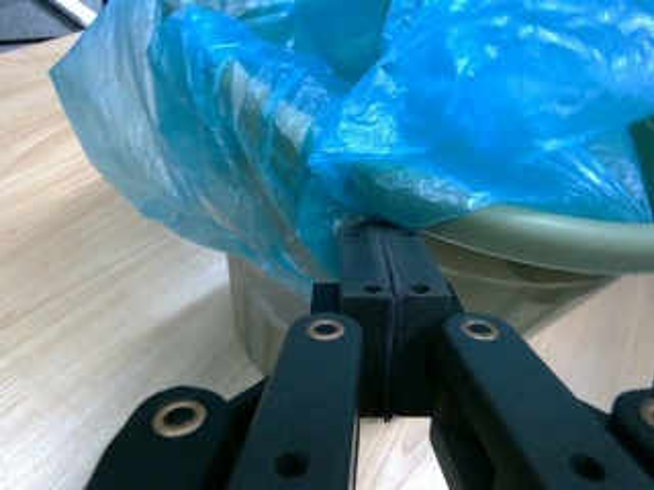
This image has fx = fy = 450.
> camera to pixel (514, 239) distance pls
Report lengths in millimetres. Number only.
97
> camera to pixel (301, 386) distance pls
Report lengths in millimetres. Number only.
60
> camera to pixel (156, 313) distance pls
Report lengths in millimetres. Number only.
278
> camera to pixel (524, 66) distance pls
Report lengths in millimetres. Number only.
109
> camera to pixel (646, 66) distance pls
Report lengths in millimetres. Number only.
108
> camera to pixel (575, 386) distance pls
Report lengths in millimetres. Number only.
300
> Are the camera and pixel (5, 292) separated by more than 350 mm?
no
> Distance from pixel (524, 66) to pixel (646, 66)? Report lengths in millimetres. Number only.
30
